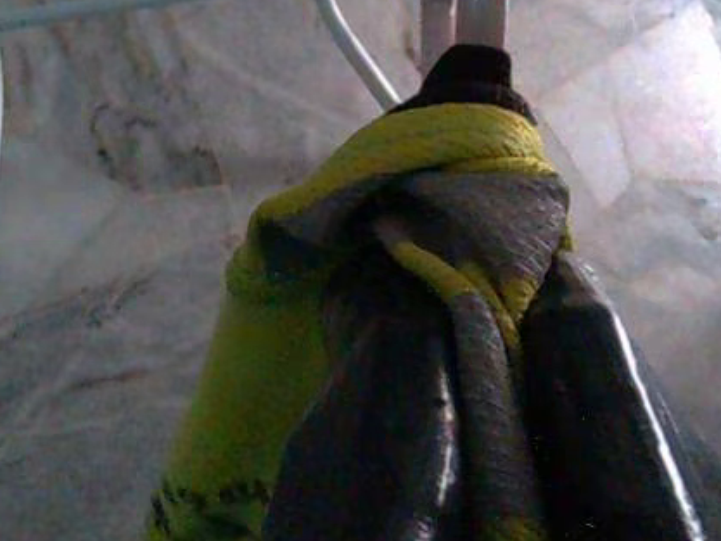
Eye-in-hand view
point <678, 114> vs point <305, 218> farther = Point <678, 114>
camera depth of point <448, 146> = 8 cm
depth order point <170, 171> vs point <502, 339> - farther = Point <170, 171>
